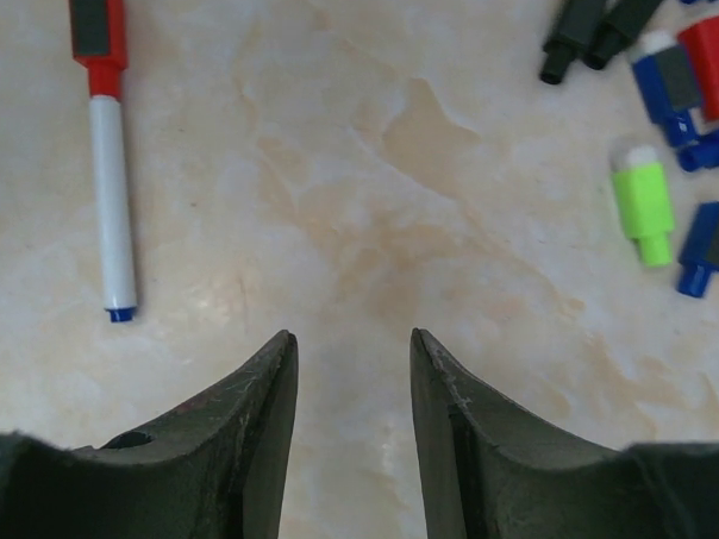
Prompt: Distance of pixel (333, 237) from the lens?
Response: That's 177 mm.

Prompt: how far between the loose pen caps at (714, 54) and the table at (363, 161)
Response: Looks like 124 mm.

Prompt: Find the depth of the loose pen caps at (714, 54).
Response: 170 mm.

